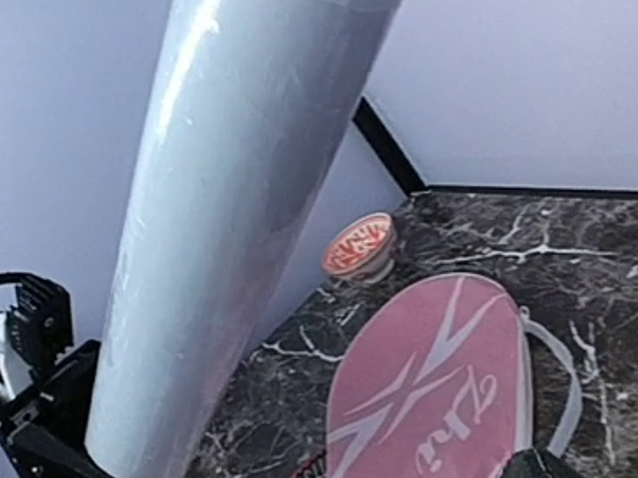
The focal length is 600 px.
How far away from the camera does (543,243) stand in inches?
25.80

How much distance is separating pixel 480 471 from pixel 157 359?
307mm

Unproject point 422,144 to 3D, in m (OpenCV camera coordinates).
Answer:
(0.166, -0.147, 0.942)

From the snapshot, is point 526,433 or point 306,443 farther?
point 306,443

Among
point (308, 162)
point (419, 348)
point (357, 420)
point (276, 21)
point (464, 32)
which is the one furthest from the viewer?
point (464, 32)

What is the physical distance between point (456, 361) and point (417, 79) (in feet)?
1.390

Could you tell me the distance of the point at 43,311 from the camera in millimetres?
314

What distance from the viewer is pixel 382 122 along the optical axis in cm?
98.7

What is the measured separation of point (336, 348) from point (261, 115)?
61.8 cm

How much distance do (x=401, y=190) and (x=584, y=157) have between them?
417 millimetres

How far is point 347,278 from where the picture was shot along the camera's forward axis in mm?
809

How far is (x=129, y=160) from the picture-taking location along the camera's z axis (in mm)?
844

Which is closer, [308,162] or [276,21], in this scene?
[276,21]

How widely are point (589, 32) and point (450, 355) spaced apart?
0.347 metres

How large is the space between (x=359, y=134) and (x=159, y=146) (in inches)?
33.11

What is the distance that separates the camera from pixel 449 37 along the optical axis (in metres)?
0.704

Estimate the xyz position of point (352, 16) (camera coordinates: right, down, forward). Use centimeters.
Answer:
(1.0, -5.9, 15.3)

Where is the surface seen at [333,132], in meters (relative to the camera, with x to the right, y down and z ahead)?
(0.004, -0.033, 0.184)

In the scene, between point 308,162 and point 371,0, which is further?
point 308,162

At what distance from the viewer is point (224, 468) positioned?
684mm

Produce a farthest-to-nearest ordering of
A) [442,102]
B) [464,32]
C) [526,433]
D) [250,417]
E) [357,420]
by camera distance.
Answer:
[442,102]
[250,417]
[464,32]
[357,420]
[526,433]

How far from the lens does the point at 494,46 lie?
656mm

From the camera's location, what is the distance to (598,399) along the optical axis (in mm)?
445
